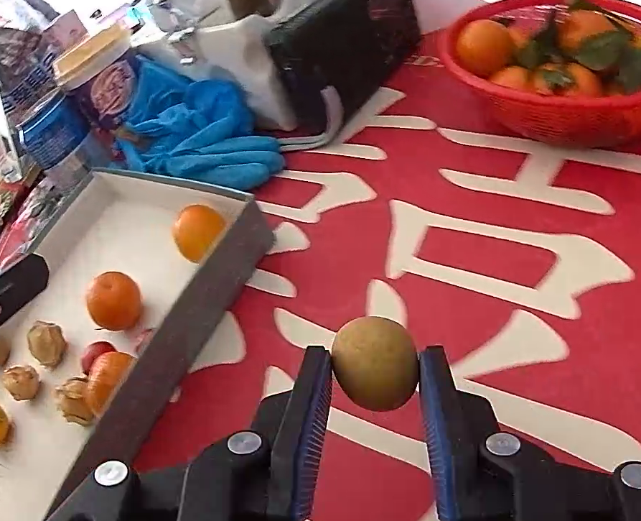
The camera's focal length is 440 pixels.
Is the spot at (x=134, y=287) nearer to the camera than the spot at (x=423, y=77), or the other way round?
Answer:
The spot at (x=134, y=287) is closer.
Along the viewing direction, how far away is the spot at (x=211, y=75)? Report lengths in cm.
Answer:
That's 32.0 centimeters.
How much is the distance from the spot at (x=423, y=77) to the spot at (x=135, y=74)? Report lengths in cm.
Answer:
Just about 25.4 centimeters.
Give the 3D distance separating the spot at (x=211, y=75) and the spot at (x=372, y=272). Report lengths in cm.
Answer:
Around 21.2 centimeters.
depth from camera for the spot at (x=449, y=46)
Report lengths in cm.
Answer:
24.5 centimeters from the camera.
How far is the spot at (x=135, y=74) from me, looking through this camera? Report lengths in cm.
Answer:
Its depth is about 35.2 centimeters.
